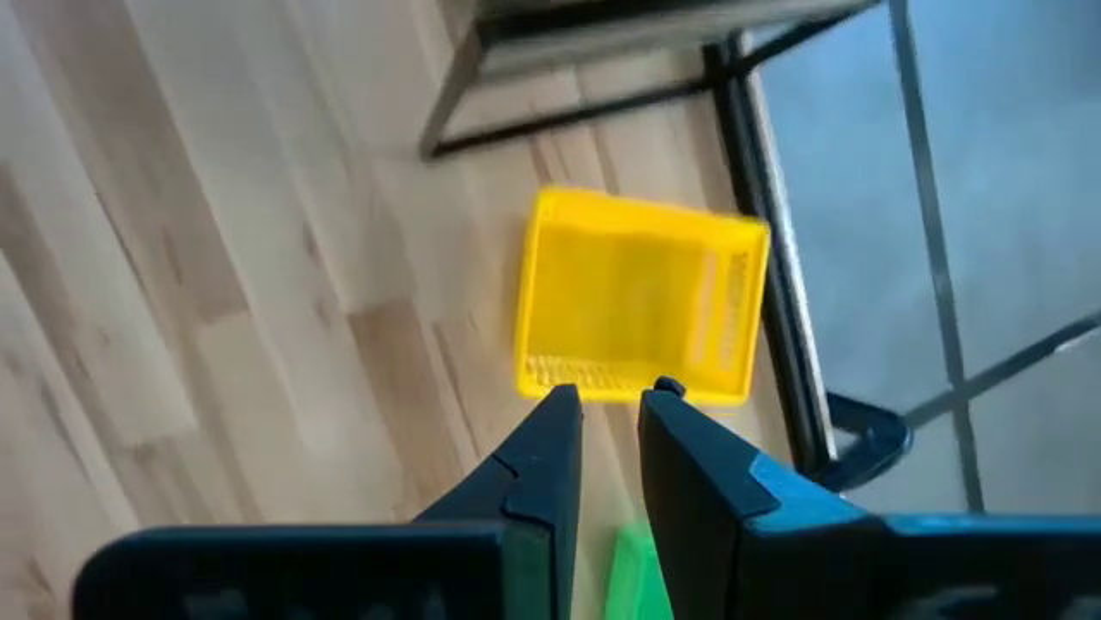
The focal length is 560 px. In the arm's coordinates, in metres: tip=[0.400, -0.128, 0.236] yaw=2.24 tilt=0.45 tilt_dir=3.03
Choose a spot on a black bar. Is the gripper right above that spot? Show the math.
Black bar: pixel (735, 109)
Going straight down, the gripper lands at: (451, 323)
Error right in the picture ≈ 0.192 m
Error up in the picture ≈ 0.144 m
Picture right, in the arm's axes = (cos(yaw), sin(yaw)) = (cos(2.24), sin(2.24)) = (-0.620, 0.784)
Picture up, in the arm's axes = (-sin(yaw), cos(yaw)) = (-0.784, -0.620)
Move = error right × picture right + error up × picture up = 0.192 × (-0.620, 0.784) + 0.144 × (-0.784, -0.620) = (-0.232, 0.061) m
Target = tip + move = (0.400, -0.128) + (-0.232, 0.061) = (0.168, -0.067) m
Length of the move = √((-0.232)² + 0.061²) = 0.240 m
Lined up (within 0.02 m)? 0.240 ≥ 0.02, so no
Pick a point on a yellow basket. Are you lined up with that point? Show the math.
Yellow basket: pixel (644, 269)
Going straight down, the gripper lands at: (451, 323)
Error right in the picture ≈ 0.129 m
Error up in the picture ≈ 0.034 m
Picture right, in the arm's axes = (cos(yaw), sin(yaw)) = (cos(2.24), sin(2.24)) = (-0.620, 0.784)
Picture up, in the arm's axes = (-sin(yaw), cos(yaw)) = (-0.784, -0.620)
Move = error right × picture right + error up × picture up = 0.129 × (-0.620, 0.784) + 0.034 × (-0.784, -0.620) = (-0.107, 0.080) m
Target = tip + move = (0.400, -0.128) + (-0.107, 0.080) = (0.293, -0.048) m
Length of the move = √((-0.107)² + 0.080²) = 0.134 m
Lined up (within 0.02 m)? 0.134 ≥ 0.02, so no
